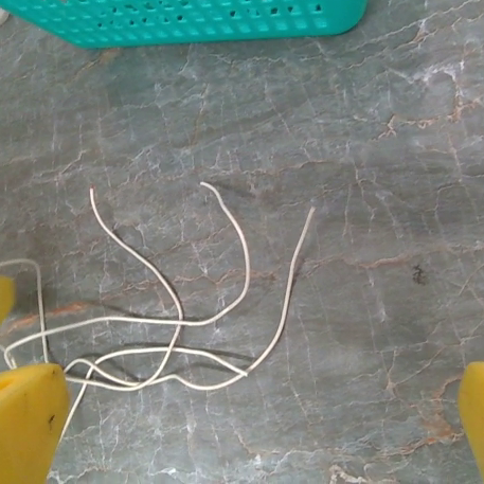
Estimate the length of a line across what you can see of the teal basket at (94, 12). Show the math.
True size ~ 19.4 cm
Edges: (10, 11), (363, 11)
Size in the image = 363 - 10 = 353 px
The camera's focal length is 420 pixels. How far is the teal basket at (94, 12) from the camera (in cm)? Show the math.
Distance from the camera = focal length * true size / size in the image = 420 * 19.4 / 353 = 23.1 cm
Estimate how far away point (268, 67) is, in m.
0.235
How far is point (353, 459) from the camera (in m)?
0.171
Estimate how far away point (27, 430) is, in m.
0.080
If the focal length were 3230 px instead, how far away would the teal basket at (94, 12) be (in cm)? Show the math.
Distance from the camera = focal length * true size / size in the image = 3230 * 19.4 / 353 = 177.5 cm
